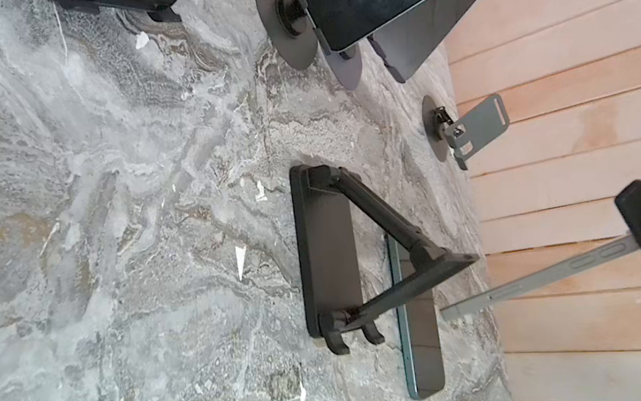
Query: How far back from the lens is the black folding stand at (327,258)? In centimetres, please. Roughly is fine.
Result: about 36 centimetres
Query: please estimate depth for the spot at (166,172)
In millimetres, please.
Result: about 248 millimetres
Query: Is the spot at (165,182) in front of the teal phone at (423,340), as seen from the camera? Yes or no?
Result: yes
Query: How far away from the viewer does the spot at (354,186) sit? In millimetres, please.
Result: about 351 millimetres
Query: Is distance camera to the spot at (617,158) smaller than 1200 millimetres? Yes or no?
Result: yes
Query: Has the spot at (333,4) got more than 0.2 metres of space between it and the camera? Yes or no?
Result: yes
